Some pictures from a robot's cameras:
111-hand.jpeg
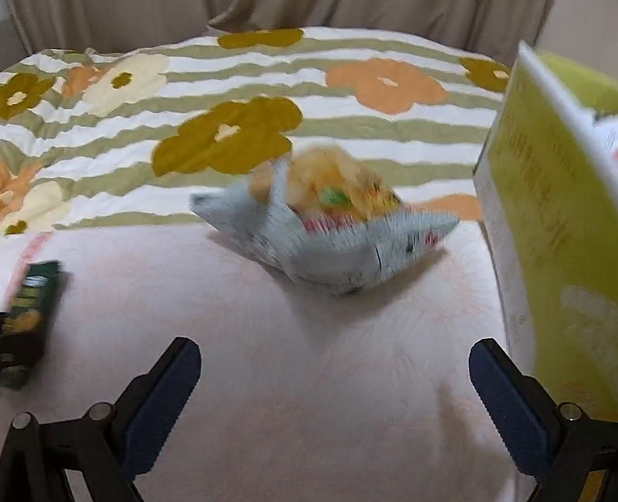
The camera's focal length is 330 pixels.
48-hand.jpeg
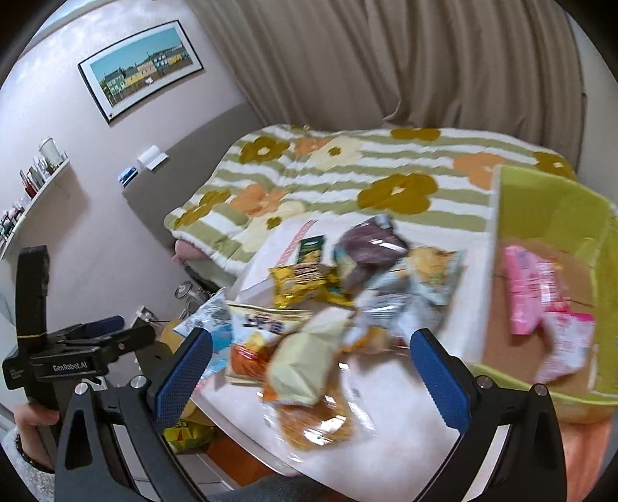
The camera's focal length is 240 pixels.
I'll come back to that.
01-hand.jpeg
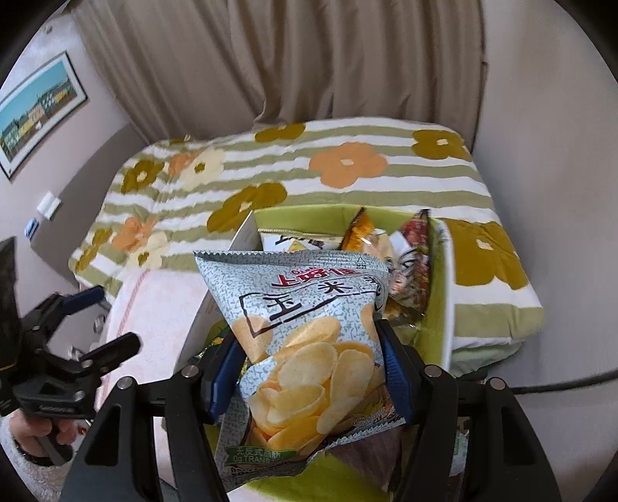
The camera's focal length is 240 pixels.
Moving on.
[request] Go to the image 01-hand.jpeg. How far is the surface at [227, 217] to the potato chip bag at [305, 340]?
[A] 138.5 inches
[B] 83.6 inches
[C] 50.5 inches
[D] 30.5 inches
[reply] [D]
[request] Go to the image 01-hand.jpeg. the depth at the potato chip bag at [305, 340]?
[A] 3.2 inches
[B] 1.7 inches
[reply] [A]
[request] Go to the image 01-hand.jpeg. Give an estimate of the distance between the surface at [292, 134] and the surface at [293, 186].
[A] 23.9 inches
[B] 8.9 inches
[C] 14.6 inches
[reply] [C]
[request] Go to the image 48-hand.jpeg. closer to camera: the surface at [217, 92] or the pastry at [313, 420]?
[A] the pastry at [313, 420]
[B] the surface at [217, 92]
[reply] [A]
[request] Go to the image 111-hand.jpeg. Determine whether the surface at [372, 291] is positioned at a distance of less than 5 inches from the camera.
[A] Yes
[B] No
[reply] [B]
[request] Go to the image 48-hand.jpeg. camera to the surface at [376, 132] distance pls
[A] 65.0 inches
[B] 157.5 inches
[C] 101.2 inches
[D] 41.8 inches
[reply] [D]
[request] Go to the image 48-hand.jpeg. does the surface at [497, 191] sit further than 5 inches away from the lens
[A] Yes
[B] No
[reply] [A]
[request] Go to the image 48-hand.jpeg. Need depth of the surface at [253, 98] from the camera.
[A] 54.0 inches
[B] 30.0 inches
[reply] [A]
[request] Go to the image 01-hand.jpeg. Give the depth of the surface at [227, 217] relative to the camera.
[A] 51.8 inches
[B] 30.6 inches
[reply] [B]
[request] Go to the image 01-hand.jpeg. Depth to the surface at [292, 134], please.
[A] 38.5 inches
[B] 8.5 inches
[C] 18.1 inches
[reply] [A]
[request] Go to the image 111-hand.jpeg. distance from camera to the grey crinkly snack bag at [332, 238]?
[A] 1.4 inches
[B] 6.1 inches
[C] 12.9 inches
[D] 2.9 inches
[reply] [B]
